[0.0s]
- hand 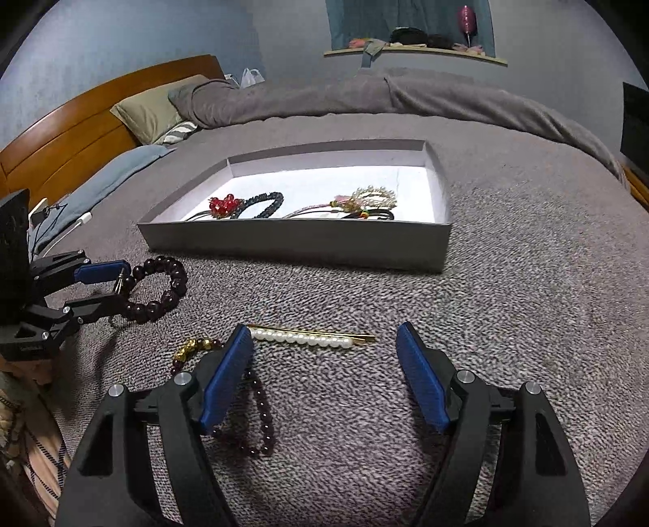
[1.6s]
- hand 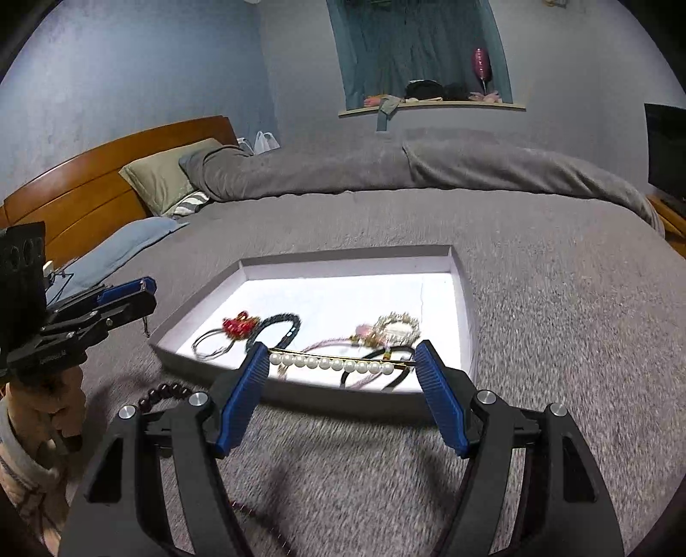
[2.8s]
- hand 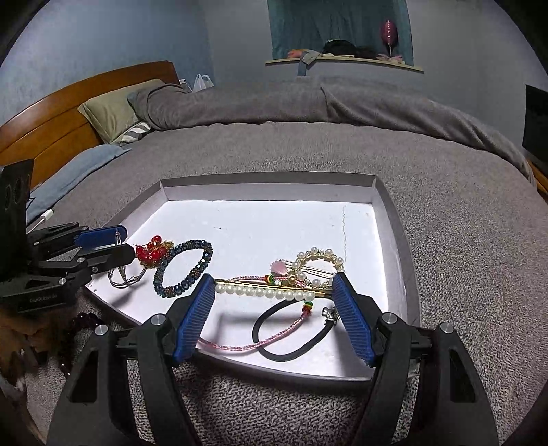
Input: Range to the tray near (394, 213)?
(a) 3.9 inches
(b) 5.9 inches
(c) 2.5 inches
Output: (b)
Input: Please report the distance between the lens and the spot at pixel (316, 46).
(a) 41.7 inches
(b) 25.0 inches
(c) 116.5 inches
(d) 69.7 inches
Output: (d)
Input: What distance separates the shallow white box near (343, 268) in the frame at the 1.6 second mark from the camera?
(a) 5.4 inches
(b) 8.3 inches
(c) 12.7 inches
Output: (c)
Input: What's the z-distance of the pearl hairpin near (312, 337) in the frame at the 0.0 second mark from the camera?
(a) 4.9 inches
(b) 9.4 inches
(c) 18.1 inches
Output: (a)
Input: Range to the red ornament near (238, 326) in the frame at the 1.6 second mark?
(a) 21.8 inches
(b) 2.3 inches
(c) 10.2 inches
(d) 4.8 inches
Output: (c)
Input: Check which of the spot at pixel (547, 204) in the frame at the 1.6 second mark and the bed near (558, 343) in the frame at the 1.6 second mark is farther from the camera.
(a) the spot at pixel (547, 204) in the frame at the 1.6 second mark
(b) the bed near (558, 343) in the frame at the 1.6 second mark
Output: (a)
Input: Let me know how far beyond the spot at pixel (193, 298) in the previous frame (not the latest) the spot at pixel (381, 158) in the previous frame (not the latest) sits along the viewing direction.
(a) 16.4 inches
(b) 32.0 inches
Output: (a)
